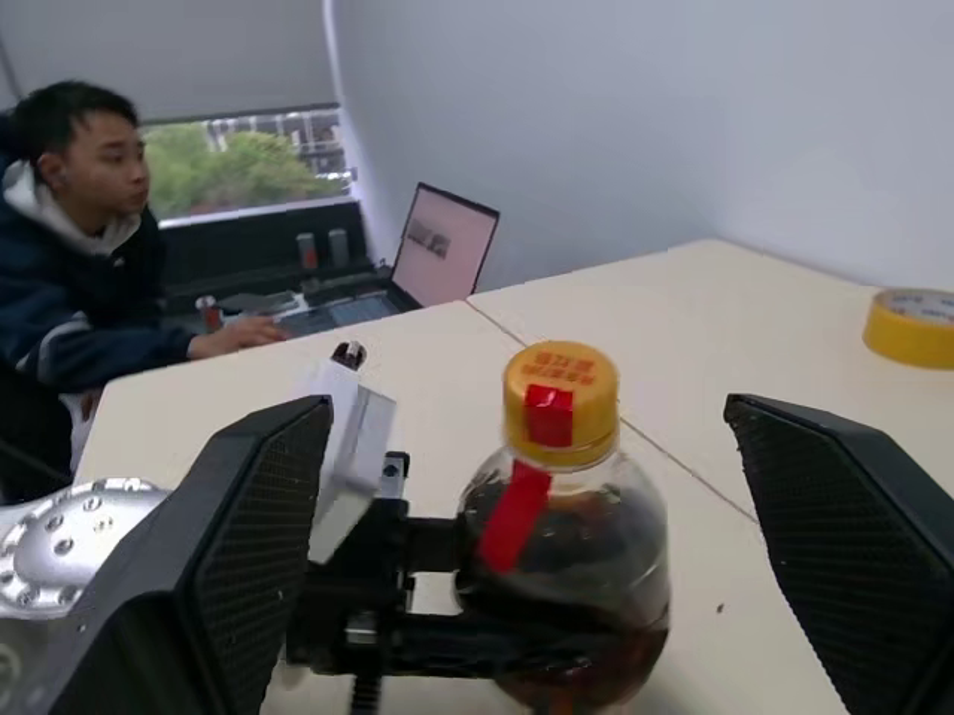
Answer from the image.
Input: Set the gripper width for the red label strip at pixel column 519, row 516: how wide is it in millimetres?
Output: 11 mm
Input: Along the viewing direction, how far away is the person at pixel column 76, row 252 in millimetres?
Output: 962 mm
Input: Which is the more distant of the laptop at pixel column 425, row 252 and the red label strip at pixel column 519, row 516?
Output: the laptop
